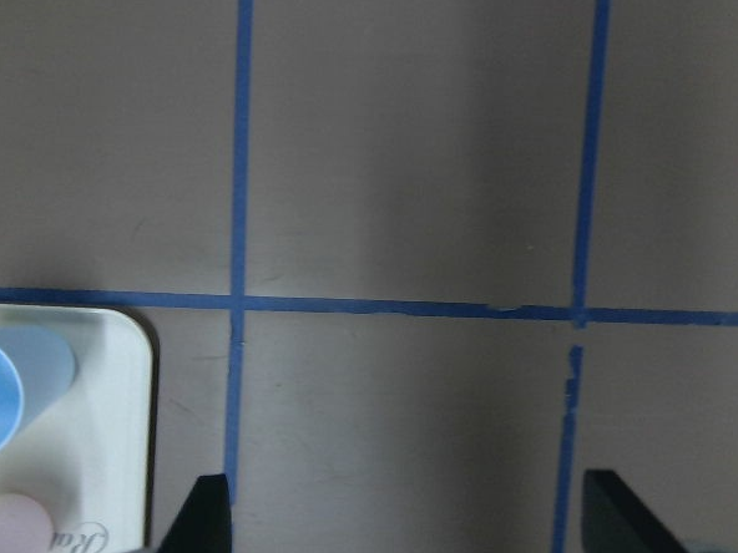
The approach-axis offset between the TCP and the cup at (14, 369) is 0.16 metres.
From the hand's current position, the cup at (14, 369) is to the left.
